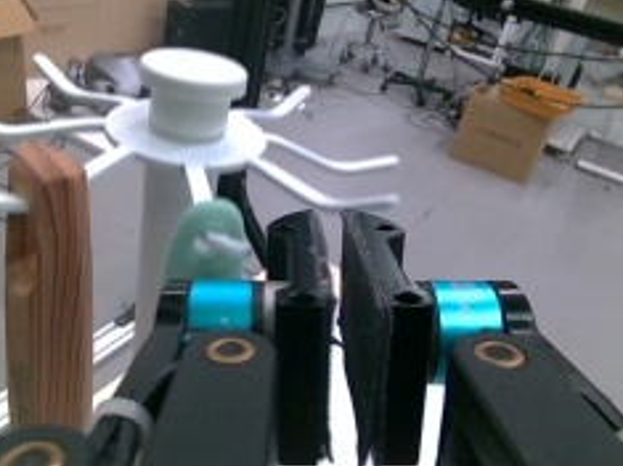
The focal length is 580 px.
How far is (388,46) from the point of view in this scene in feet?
15.370

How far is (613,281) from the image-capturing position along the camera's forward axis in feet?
7.617

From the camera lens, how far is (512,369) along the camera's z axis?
2.67 inches

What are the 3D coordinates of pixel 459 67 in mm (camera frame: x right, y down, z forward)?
(1151, -1296, 4575)

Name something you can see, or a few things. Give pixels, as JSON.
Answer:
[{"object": "pale green handle", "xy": [208, 244]}, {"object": "wooden handle", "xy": [46, 300]}]

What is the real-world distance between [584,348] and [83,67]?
2.360m

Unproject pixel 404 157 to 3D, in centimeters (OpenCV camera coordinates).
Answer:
(46.8, -38.7, 298.4)

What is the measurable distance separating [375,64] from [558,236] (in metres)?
2.302

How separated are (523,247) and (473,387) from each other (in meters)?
2.509

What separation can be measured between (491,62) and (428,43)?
49.6 centimetres

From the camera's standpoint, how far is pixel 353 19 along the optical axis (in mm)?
4645

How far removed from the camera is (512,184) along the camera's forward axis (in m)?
2.974

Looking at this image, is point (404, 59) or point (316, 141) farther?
point (404, 59)

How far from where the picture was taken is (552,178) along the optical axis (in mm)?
3157

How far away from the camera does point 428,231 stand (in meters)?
2.376

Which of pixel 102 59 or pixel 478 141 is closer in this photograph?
pixel 102 59

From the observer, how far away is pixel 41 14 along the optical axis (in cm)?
260.2

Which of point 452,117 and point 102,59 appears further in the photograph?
point 452,117
